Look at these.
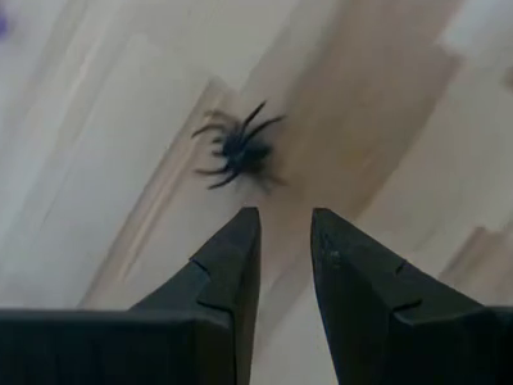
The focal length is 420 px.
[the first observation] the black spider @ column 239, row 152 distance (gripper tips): 4.2cm
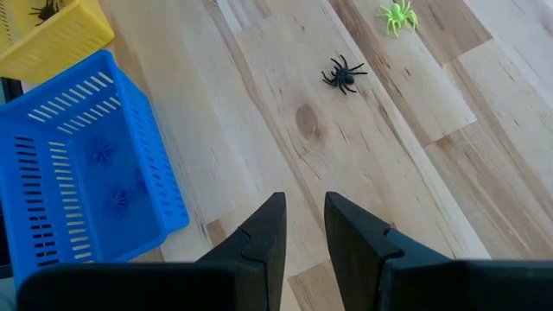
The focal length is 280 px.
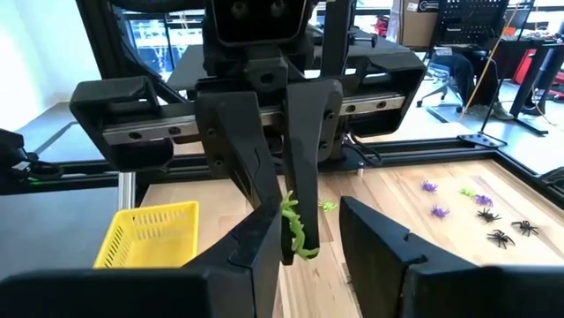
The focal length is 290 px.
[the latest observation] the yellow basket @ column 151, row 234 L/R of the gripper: left
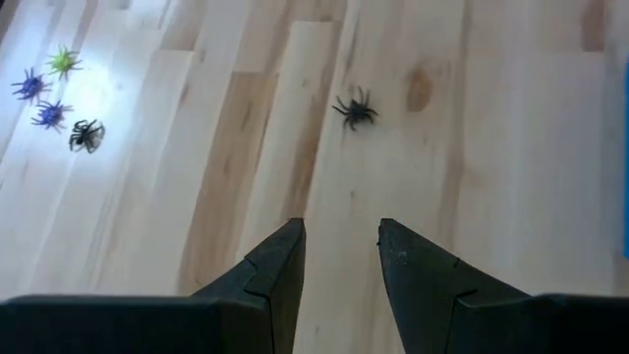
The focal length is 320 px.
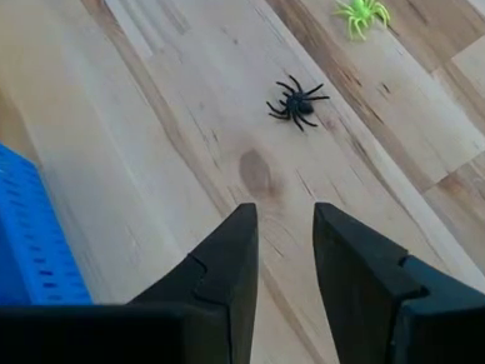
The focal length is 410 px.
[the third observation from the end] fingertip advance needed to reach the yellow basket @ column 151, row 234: 26.2cm
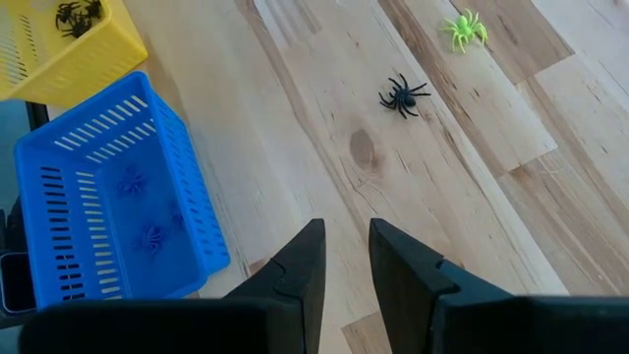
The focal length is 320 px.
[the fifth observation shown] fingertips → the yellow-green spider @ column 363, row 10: 17.0cm
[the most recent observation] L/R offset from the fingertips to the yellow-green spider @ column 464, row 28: 9.3cm to the right
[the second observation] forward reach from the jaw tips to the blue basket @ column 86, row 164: 14.2cm
